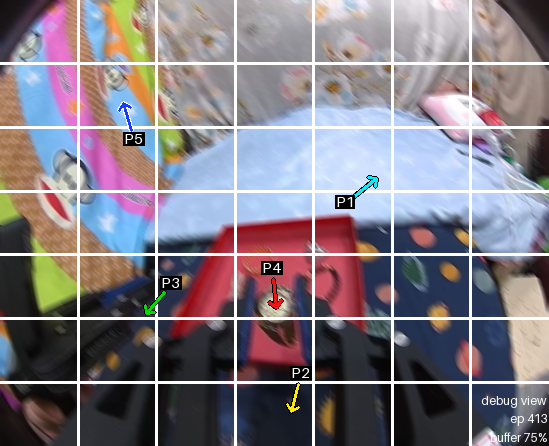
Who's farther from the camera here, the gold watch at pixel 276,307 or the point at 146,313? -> point at 146,313
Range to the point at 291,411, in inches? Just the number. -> 7.0
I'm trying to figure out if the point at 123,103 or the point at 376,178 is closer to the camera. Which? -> point at 376,178
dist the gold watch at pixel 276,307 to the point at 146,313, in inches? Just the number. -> 14.3
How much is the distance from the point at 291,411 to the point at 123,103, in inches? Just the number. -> 40.4
